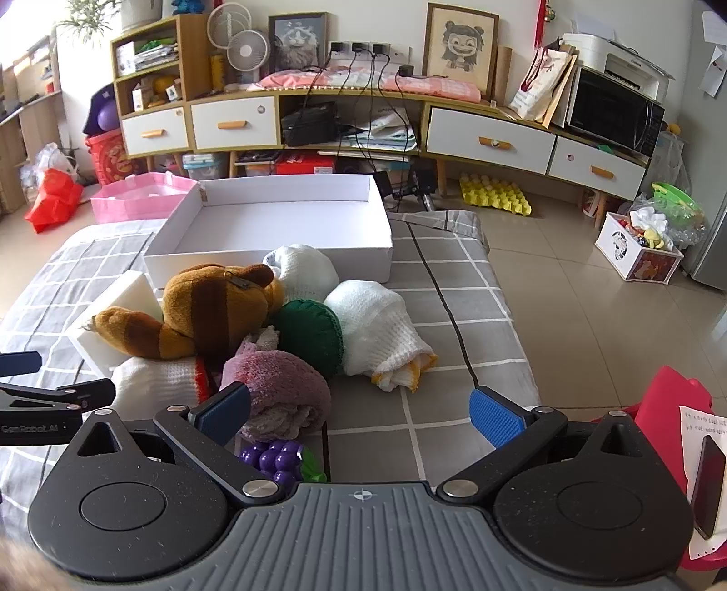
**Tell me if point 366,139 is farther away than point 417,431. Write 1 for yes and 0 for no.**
1

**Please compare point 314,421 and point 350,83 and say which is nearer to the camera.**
Point 314,421

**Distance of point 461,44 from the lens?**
Approx. 1017 mm

